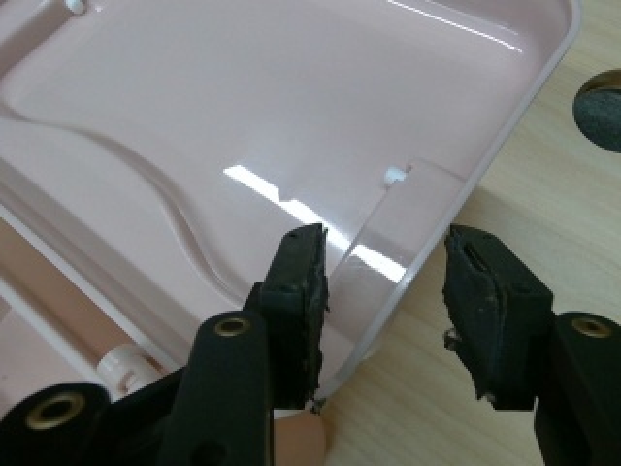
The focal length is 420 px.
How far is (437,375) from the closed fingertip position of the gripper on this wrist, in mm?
112

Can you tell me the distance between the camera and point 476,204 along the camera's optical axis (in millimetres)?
213

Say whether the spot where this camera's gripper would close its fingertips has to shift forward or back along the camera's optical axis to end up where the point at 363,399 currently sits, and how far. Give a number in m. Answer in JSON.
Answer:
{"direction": "forward", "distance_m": 0.091}

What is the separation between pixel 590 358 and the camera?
0.193 feet

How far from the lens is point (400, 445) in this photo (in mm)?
192

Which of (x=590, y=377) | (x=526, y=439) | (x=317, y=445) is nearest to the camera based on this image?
(x=590, y=377)

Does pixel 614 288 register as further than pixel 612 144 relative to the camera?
No

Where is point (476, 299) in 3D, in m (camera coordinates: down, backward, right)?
(0.013, -0.081, 0.033)

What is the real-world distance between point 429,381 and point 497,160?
0.119 meters

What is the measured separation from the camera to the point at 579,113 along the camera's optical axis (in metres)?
0.215

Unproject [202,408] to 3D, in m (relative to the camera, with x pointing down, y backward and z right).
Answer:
(0.022, -0.055, -0.014)

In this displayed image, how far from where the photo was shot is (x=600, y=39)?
0.218 meters

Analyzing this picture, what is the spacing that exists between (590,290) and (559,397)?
15.3 cm

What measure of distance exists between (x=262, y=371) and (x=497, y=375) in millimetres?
43

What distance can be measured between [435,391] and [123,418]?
162 millimetres

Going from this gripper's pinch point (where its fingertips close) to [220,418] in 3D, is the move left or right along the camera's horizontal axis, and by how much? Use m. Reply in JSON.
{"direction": "left", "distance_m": 0.030}

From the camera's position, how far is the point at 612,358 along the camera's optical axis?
58 mm

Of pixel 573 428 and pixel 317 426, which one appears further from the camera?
pixel 317 426

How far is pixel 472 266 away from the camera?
0.275 feet

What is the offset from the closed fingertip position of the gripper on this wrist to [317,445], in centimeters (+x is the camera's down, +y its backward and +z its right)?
(9.5, -9.0, -1.6)

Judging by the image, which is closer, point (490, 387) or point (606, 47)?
point (490, 387)

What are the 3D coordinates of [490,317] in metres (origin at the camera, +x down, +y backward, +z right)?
(0.016, -0.075, 0.033)

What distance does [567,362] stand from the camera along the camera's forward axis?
0.060 meters

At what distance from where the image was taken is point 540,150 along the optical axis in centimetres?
21.0

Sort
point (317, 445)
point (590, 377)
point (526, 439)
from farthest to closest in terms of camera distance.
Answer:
point (317, 445), point (526, 439), point (590, 377)

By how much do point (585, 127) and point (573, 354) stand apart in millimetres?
200
